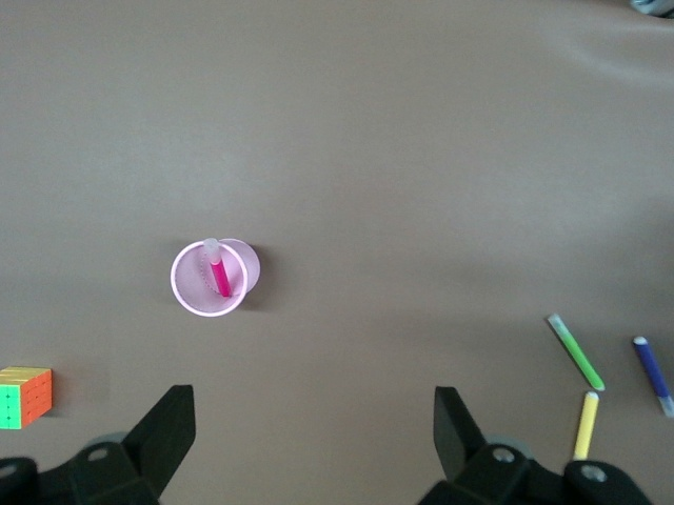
<question>Give the depth of the spot at (x=518, y=31) relative to the camera.</question>
<answer>0.548 meters</answer>
<question>What depth would a depth sensor at the camera report for the spot at (x=476, y=344)?</question>
<answer>0.589 meters</answer>
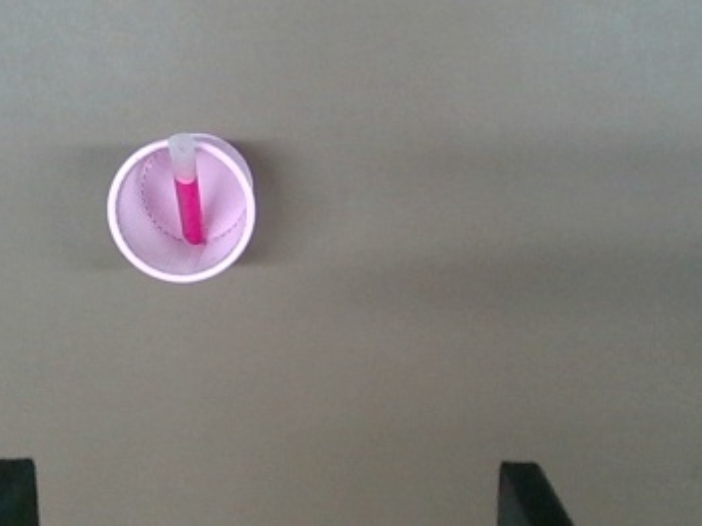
<question>Give the depth of the spot at (x=498, y=272) relative to the camera.</question>
<answer>0.610 meters</answer>
<question>What depth would a depth sensor at the camera report for the spot at (x=69, y=23)?</question>
<answer>0.537 meters</answer>
